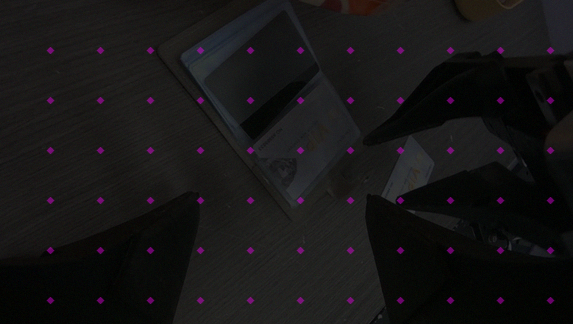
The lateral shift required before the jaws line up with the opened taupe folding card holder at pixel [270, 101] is 0.9 centimeters to the left.
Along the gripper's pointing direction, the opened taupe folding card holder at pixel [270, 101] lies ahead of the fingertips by 9.0 centimeters.
